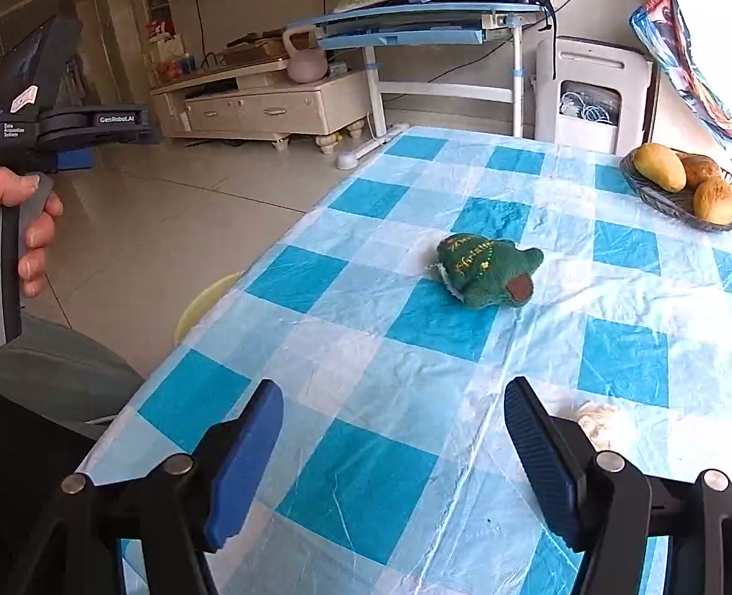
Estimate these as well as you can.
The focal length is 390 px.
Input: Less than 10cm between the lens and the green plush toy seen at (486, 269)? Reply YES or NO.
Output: NO.
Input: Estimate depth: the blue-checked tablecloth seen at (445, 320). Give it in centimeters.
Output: Somewhere near 22.2cm.
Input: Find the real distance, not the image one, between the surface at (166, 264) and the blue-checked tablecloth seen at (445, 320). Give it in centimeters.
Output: About 116.4cm, straight-line.
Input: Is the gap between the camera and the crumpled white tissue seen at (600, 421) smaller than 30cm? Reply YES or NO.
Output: YES.
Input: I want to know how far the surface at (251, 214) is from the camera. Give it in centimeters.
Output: Roughly 127.5cm.
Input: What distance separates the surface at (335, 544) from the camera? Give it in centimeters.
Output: Roughly 13.8cm from the viewpoint.
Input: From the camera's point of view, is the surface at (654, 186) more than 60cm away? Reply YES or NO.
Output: NO.
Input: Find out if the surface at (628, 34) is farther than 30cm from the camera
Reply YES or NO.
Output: YES.
